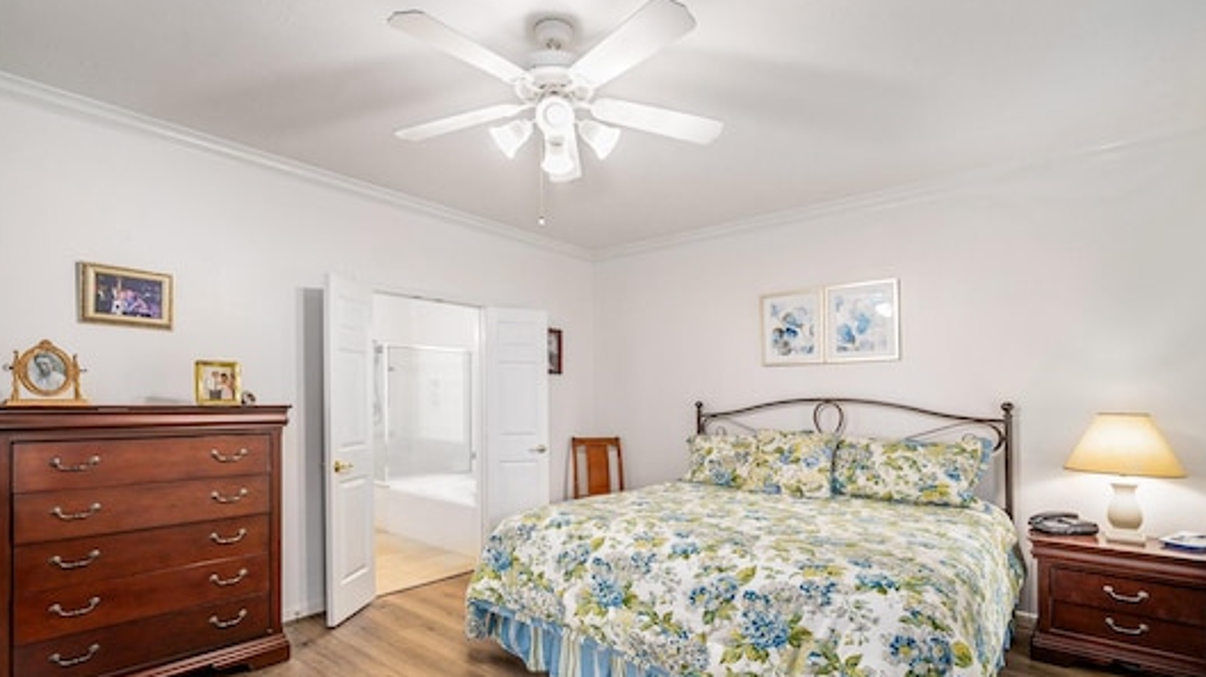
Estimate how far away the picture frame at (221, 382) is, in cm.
288.1
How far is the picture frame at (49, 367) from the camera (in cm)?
242.0
